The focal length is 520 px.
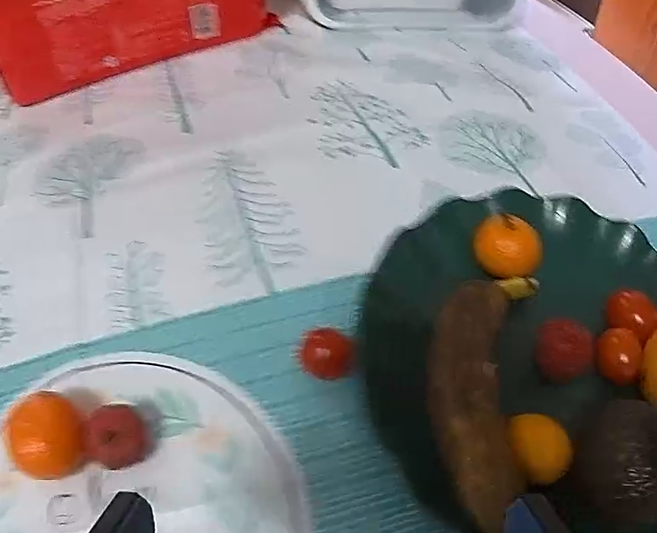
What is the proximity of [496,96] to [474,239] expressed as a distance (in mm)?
213

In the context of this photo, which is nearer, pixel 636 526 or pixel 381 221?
pixel 636 526

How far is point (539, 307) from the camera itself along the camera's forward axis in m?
0.288

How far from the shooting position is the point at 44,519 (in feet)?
0.698

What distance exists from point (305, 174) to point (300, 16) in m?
0.293

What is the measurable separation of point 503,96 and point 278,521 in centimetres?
41.0

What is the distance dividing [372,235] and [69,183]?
0.242 metres

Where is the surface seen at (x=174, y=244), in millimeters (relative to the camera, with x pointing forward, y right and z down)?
(327, -100, -16)

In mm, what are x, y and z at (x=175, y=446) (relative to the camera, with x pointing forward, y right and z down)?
(242, -78, 89)

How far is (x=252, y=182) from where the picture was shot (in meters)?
0.364

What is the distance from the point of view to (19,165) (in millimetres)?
395

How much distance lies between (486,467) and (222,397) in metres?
0.139

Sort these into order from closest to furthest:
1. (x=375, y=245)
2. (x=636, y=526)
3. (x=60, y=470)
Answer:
(x=636, y=526) < (x=60, y=470) < (x=375, y=245)

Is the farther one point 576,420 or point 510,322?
point 510,322

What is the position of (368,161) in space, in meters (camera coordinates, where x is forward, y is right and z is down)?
(0.380, 0.029, -0.079)

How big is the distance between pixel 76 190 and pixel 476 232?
11.52 inches

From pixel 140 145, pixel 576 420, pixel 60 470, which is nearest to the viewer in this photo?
pixel 60 470

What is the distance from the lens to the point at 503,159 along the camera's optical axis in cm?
38.8

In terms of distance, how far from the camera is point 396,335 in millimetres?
264

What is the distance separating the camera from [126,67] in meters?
0.476

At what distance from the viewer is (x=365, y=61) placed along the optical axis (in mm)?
480

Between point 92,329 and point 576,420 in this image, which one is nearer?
point 576,420

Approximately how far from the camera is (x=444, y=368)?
23.1cm
